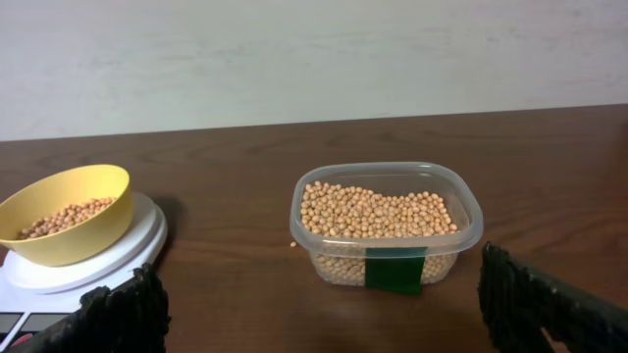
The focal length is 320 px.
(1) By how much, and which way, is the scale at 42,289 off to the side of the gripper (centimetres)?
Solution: Left by 24 cm
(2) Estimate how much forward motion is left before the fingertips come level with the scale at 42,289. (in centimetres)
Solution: Approximately 14 cm
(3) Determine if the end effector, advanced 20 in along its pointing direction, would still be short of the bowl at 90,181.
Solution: No
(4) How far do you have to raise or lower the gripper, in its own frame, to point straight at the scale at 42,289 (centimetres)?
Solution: Down by 14 cm
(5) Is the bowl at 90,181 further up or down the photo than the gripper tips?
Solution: Up
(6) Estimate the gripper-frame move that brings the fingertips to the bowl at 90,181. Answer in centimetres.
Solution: Left by 25 cm, down by 8 cm and forward by 25 cm
